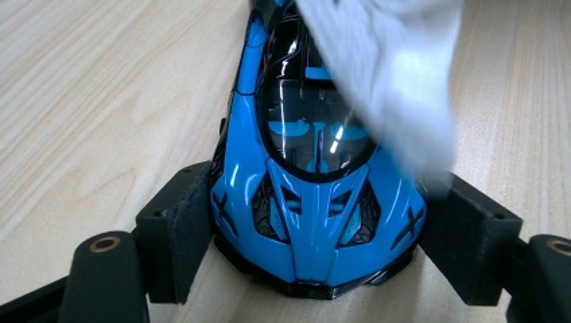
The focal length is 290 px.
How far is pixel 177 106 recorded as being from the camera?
13.1 cm

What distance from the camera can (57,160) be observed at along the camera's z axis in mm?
122

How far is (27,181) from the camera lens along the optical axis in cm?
11.9

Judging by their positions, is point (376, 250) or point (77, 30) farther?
point (77, 30)

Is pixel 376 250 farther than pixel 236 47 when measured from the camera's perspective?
No

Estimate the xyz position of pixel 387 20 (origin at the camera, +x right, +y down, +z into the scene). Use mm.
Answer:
(27, -38, 78)

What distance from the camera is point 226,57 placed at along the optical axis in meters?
0.143

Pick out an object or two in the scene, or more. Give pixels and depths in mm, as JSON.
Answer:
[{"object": "blue toy car", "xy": [310, 195], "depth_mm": 78}]

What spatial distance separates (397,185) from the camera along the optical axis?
7.8cm

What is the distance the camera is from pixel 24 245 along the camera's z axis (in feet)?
0.353

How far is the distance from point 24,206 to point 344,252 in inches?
4.87

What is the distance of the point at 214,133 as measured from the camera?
0.125 m

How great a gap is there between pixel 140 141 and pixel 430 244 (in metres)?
0.115

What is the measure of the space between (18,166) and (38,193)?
0.018 meters

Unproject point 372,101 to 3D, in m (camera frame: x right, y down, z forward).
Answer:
(0.022, -0.015, 0.074)

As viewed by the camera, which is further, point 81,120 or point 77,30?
point 77,30

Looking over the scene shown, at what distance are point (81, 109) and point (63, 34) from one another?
0.055 metres

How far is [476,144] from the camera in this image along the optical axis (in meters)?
0.118
